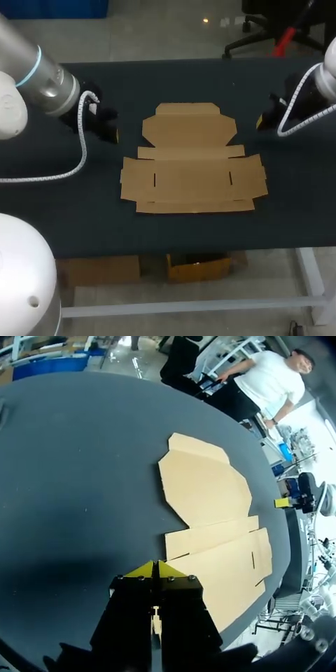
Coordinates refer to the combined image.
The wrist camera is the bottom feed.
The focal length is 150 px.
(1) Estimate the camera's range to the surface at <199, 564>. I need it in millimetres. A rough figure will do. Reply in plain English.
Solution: The photo places the surface at <199, 564> at a depth of 216 millimetres.
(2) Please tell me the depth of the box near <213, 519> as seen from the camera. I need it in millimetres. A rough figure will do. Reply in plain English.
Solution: In this image, the depth of the box near <213, 519> is roughly 258 millimetres.
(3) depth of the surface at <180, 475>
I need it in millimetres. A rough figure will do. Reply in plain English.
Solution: The estimated depth of the surface at <180, 475> from the camera is 248 millimetres.
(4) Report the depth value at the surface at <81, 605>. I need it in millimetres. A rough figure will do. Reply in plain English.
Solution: In camera coordinates, the surface at <81, 605> has a depth of 117 millimetres.
